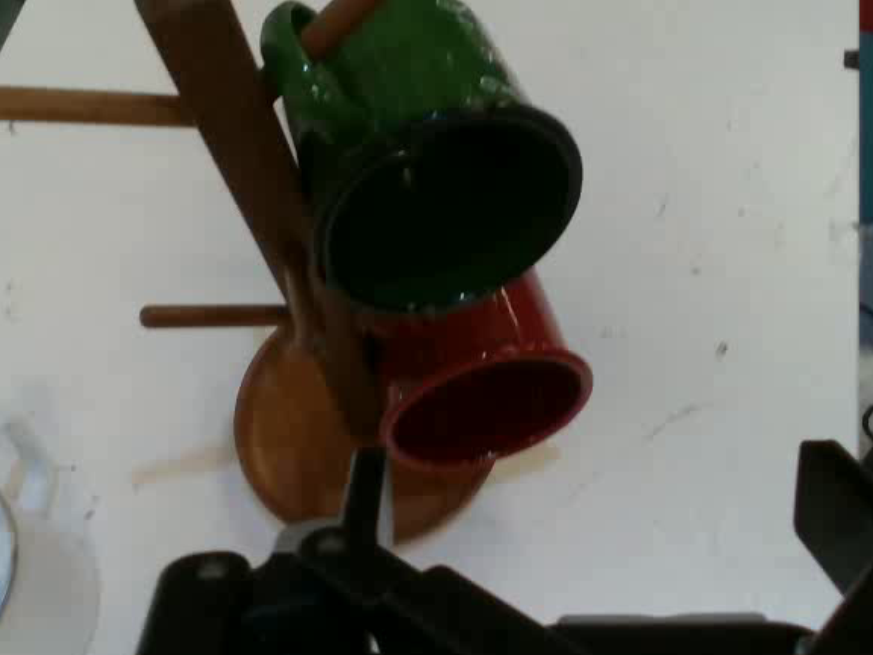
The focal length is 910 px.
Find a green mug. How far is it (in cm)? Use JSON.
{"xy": [441, 181], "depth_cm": 33.8}
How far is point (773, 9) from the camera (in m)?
0.609
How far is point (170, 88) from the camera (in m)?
0.647
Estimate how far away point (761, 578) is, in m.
0.450
